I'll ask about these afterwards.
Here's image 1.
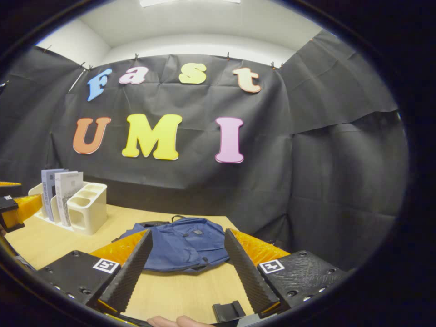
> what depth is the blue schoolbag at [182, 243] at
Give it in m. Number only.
0.384
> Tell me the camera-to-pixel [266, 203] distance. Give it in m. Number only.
0.843
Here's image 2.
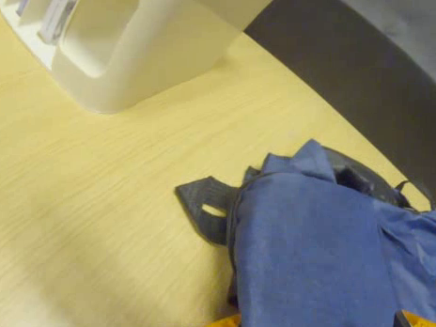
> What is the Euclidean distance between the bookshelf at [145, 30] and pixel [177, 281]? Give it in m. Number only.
0.193
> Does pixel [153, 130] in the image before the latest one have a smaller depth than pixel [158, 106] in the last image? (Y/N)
N
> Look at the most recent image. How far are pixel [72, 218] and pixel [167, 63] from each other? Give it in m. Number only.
0.169
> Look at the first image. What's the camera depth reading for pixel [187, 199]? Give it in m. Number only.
0.797
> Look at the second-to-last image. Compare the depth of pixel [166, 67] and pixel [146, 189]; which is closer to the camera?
pixel [146, 189]
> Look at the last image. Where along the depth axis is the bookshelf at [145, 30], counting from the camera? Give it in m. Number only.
0.200
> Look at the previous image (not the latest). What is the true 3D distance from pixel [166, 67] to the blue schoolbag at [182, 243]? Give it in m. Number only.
1.234
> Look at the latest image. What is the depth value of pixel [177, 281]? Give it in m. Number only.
0.192
